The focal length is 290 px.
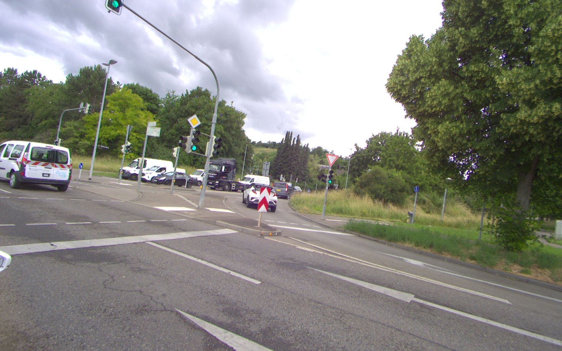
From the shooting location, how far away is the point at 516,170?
32.9 feet

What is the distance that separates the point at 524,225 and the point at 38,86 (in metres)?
63.8

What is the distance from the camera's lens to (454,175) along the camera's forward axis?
461 inches

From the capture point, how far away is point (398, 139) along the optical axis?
116 feet

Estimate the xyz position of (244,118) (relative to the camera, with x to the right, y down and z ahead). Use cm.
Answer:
(-821, -1347, 6257)

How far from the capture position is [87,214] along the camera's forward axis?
7868 millimetres

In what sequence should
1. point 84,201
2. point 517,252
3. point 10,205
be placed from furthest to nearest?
1. point 84,201
2. point 517,252
3. point 10,205

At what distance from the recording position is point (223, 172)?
1294 inches

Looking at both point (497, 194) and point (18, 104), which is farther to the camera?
point (18, 104)

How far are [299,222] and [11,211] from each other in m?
10.7

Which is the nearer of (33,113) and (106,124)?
(106,124)

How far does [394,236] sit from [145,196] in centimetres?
1196

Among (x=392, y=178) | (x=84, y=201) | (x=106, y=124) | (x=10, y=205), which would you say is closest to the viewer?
(x=10, y=205)

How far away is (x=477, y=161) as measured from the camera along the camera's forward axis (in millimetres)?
12461

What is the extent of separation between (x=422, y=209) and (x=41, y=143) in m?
63.2

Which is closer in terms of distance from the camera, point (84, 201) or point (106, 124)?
point (84, 201)

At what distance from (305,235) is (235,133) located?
54507 millimetres

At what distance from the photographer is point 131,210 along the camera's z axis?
9.62 meters

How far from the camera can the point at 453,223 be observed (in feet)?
80.3

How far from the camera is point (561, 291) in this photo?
7611 millimetres

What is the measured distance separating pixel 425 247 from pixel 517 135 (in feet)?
15.3

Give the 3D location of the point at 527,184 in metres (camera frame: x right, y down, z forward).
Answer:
(8.65, 0.05, 10.19)

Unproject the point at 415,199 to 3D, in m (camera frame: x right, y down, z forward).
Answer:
(13.25, 1.55, 28.79)
